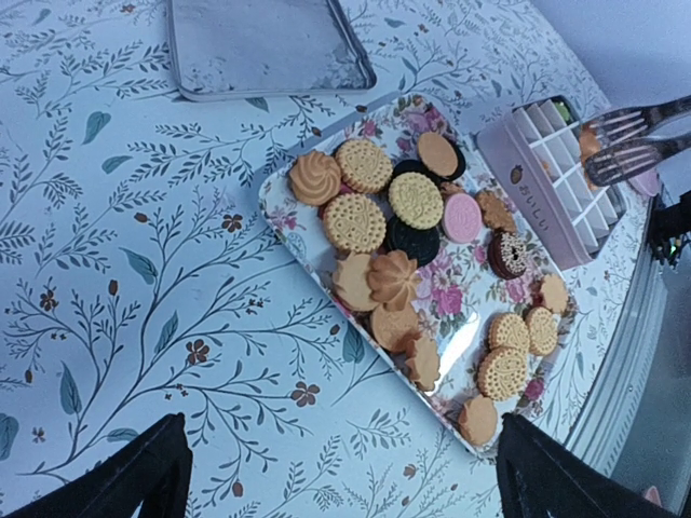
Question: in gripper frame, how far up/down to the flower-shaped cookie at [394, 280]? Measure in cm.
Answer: 3.7 down

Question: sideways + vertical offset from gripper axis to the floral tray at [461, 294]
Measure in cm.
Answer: 9.9 right, 7.2 down

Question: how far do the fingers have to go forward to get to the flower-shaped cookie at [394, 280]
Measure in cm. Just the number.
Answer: 15.6

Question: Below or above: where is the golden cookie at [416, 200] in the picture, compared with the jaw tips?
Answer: above

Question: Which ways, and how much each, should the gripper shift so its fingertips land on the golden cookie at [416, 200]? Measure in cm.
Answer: 5.6 right, 0.4 up, 20.9 forward

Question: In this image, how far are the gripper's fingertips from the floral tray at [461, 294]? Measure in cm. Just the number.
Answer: 22.8

